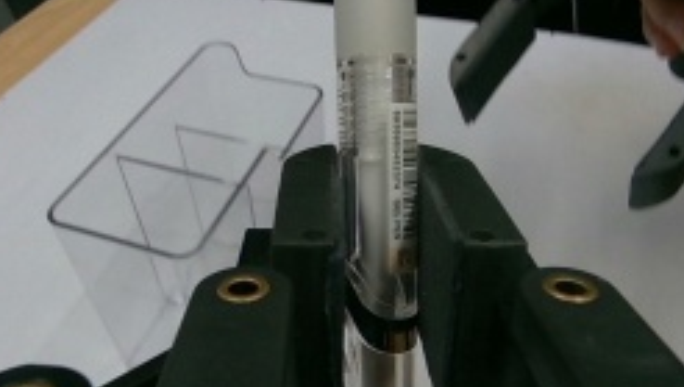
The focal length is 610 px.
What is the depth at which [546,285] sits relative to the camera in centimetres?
7.6

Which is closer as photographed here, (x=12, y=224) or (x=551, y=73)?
(x=12, y=224)

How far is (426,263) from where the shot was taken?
9.5 centimetres

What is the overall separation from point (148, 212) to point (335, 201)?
0.585 ft

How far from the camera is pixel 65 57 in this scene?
49.4 centimetres

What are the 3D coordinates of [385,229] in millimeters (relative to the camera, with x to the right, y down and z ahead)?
(7, 6, 99)

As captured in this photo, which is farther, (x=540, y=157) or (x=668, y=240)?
(x=540, y=157)

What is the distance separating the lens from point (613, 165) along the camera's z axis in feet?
1.25

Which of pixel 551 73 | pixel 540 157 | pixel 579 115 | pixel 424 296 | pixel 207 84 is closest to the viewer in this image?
pixel 424 296

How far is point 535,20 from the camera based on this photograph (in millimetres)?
204

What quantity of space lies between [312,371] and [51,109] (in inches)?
16.55

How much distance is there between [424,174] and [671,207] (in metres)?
0.31

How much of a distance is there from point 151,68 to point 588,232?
34.0 centimetres

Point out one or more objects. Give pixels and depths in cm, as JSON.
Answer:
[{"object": "pen", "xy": [379, 171], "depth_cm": 9.9}, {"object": "container", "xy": [159, 190], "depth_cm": 24.6}]

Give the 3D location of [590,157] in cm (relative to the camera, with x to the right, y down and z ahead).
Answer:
(15.7, -2.2, 38.7)

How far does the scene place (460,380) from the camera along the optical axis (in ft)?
0.28

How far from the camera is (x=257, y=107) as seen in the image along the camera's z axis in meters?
0.31

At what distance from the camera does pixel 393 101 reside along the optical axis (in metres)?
0.10
